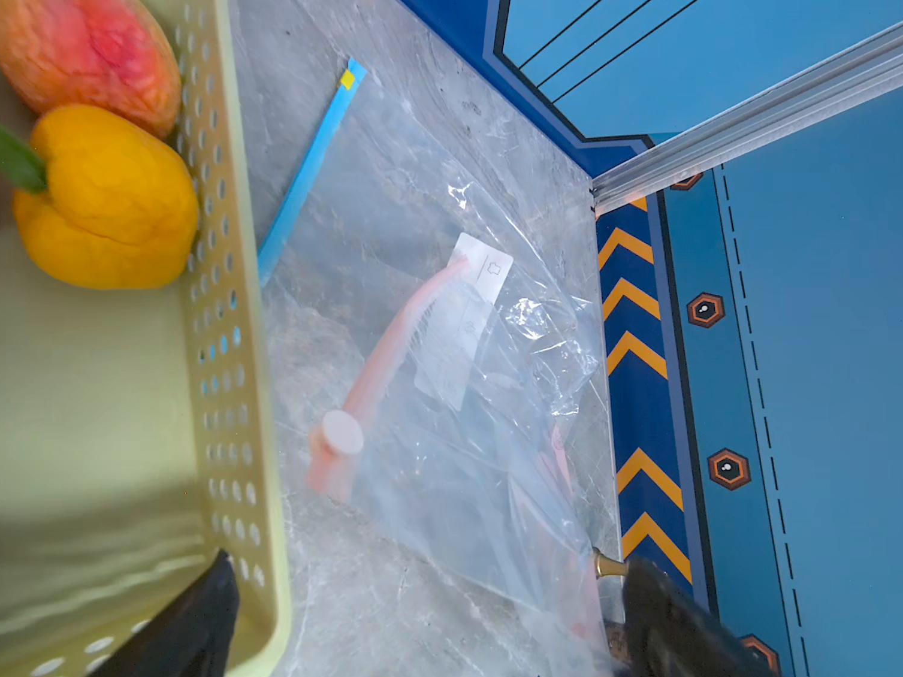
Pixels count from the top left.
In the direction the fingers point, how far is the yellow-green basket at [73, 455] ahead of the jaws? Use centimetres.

7.6 cm

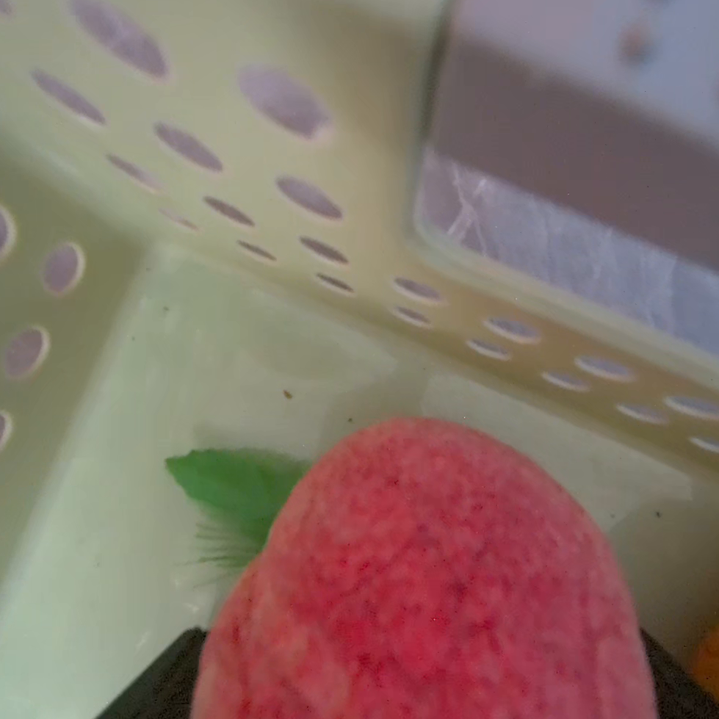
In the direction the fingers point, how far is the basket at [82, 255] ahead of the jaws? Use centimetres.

2.4 cm

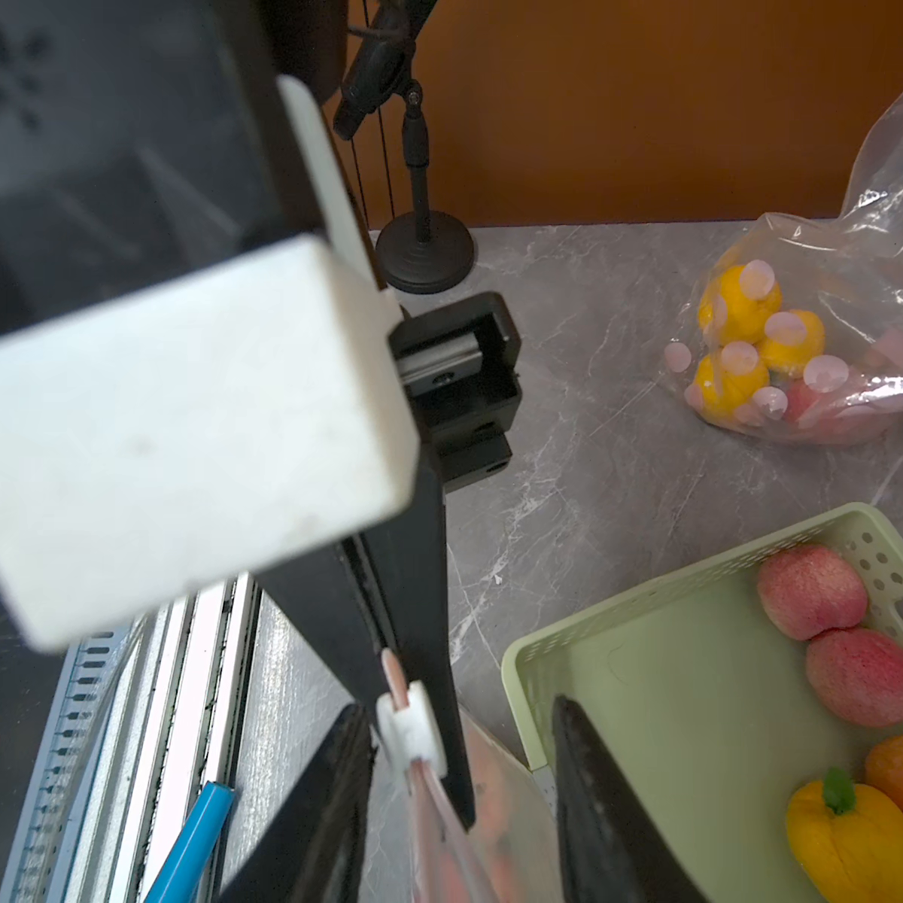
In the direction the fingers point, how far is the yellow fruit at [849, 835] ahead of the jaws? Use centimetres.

11.1 cm

